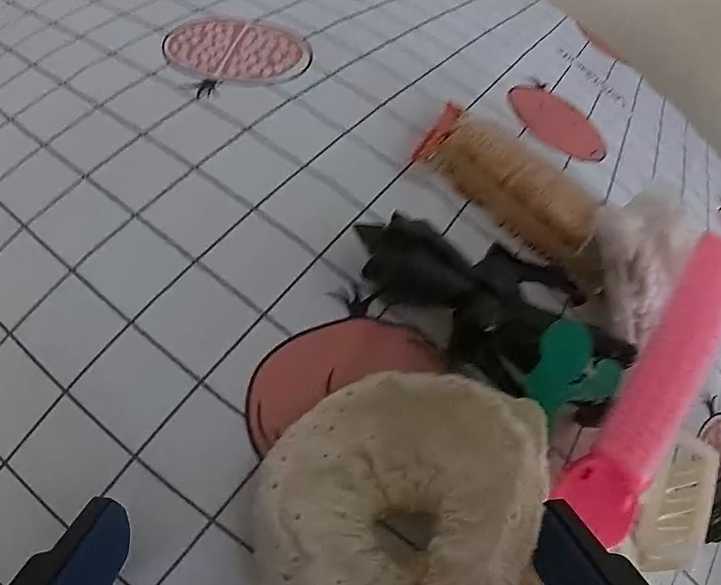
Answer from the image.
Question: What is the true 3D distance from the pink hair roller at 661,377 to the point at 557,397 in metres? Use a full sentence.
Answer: The vector from the pink hair roller at 661,377 to the point at 557,397 has a length of 0.034 metres.

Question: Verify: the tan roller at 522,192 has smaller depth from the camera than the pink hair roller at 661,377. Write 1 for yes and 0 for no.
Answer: 0

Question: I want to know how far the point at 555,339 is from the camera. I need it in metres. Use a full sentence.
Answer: The camera sees the point at 555,339 at a depth of 0.133 metres.

